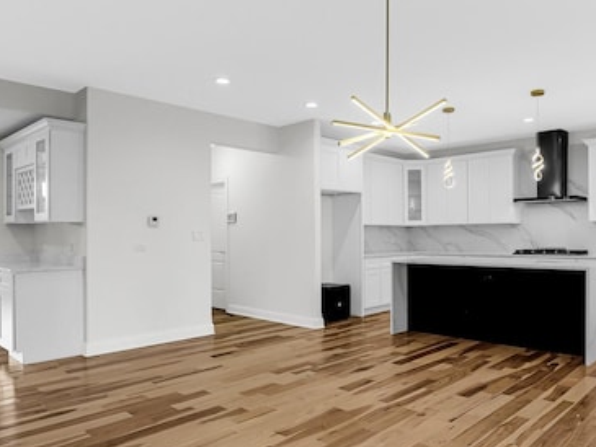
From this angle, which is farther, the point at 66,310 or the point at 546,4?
the point at 66,310

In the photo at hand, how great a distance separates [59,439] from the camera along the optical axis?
299 centimetres

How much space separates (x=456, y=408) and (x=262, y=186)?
445 cm

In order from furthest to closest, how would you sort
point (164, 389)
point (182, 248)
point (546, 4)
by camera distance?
point (182, 248) > point (164, 389) > point (546, 4)

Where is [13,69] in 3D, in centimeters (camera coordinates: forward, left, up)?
(462, 242, 131)

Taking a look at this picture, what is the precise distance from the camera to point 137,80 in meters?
4.91

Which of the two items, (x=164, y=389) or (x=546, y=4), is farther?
(x=164, y=389)

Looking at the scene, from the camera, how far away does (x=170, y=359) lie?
482 centimetres

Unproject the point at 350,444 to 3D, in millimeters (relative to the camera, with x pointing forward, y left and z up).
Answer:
(2781, -294, -1228)

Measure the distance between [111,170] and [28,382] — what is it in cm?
211

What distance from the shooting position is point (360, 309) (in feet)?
23.6

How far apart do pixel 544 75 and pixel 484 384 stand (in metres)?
2.80

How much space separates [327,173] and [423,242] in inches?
106

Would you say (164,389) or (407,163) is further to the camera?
(407,163)

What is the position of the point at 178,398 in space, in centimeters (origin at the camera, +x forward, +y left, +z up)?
(368, 84, -125)

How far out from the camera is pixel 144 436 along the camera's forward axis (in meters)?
3.00

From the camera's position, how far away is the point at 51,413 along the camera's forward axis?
11.3 ft

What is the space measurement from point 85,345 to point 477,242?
5712mm

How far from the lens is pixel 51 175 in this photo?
195 inches

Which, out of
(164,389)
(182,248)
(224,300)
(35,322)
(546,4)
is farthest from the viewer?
(224,300)

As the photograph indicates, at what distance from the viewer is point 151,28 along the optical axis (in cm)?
370

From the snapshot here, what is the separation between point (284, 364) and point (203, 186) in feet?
7.93

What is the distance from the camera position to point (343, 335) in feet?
19.1
